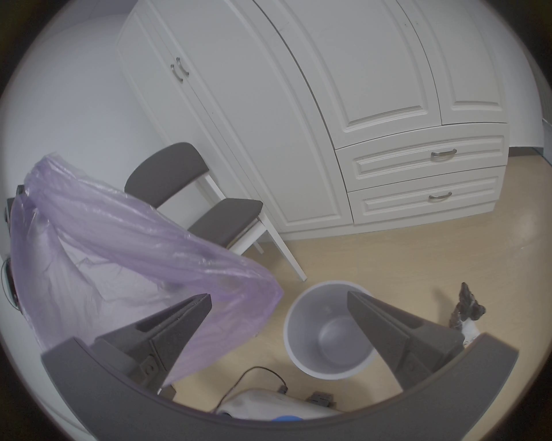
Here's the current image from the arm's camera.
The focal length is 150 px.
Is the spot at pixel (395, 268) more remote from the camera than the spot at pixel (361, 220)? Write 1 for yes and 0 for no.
0
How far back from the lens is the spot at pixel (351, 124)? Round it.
~40 centimeters
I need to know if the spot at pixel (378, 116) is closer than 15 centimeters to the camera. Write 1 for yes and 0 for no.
0
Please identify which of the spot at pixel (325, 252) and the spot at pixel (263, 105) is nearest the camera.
The spot at pixel (263, 105)
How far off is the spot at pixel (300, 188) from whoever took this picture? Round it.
~64 centimeters
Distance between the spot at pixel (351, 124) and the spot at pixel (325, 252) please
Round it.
~58 centimeters
